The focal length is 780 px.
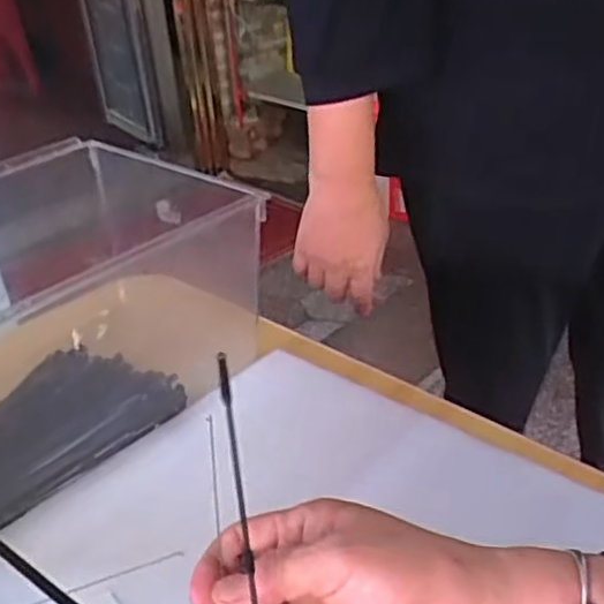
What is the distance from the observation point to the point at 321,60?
1090 millimetres

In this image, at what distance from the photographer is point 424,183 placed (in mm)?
801

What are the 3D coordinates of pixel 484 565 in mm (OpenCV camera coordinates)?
(78, 112, 318)

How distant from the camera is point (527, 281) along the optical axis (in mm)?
882

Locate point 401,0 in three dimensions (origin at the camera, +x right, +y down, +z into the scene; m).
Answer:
(0.119, -0.350, 0.935)

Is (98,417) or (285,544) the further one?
(98,417)

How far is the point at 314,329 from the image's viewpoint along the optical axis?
1.967m

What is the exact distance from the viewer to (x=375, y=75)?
1.120 m

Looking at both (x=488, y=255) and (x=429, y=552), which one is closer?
(x=429, y=552)

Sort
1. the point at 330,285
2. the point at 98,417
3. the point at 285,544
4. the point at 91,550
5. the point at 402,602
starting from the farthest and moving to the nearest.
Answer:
the point at 330,285 → the point at 98,417 → the point at 91,550 → the point at 285,544 → the point at 402,602

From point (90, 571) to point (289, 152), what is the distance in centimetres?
249.6

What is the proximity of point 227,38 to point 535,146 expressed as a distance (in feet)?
7.082

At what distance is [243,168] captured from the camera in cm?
281.1

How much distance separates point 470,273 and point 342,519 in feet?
1.907

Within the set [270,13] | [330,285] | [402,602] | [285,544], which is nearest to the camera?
[402,602]

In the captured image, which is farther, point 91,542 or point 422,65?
point 422,65

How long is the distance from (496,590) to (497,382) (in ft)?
2.275

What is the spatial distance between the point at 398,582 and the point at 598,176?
630mm

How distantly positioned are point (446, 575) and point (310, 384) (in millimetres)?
271

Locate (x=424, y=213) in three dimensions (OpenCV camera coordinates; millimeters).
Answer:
(130, -92, 818)

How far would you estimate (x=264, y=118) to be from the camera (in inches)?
112.35

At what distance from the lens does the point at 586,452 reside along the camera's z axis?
3.645ft

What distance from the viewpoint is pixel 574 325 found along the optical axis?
0.942 m
